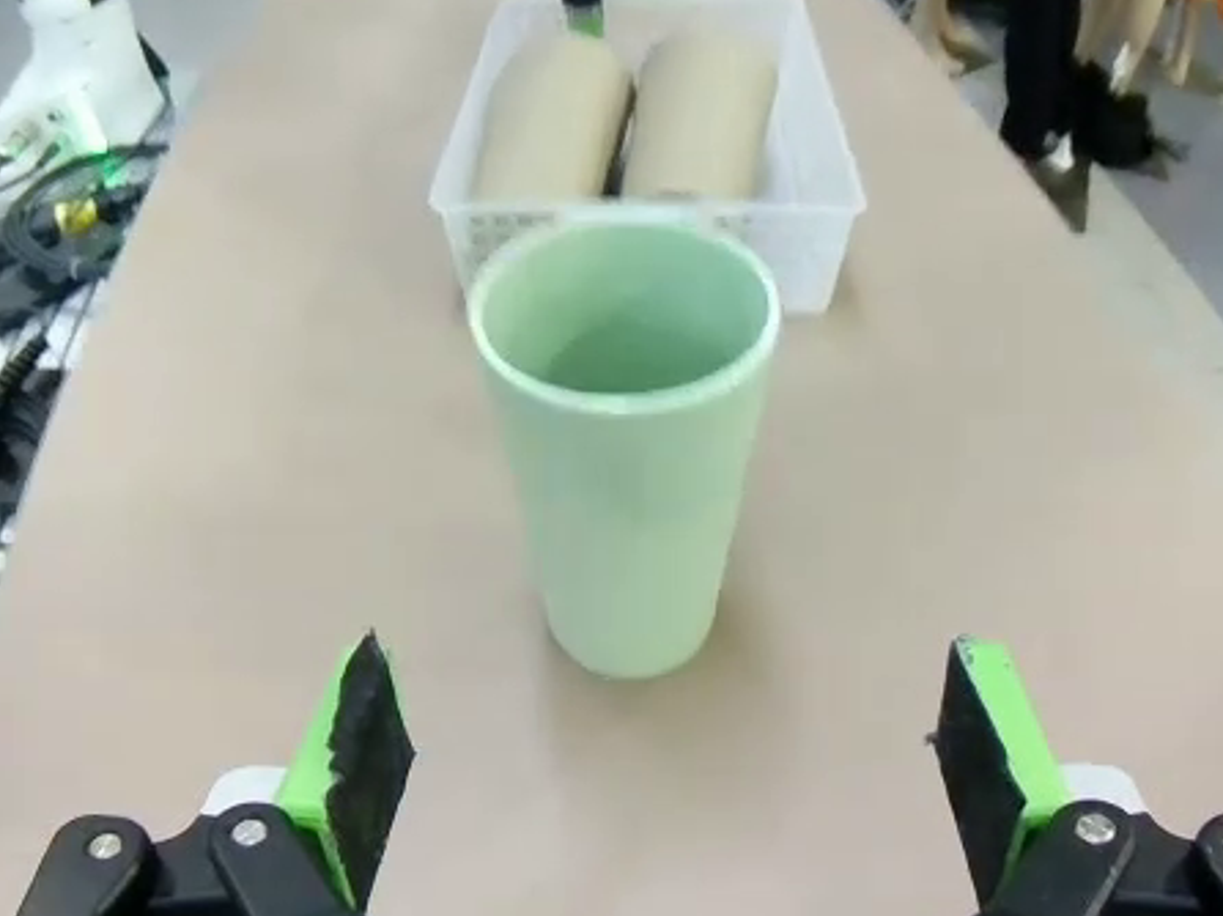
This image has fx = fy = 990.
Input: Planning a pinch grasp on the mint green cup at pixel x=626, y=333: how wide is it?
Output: Approximately 7.4 cm.
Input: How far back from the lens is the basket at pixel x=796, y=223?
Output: Approximately 46.8 cm.
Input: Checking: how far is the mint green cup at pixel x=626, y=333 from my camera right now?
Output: Approximately 32.5 cm.
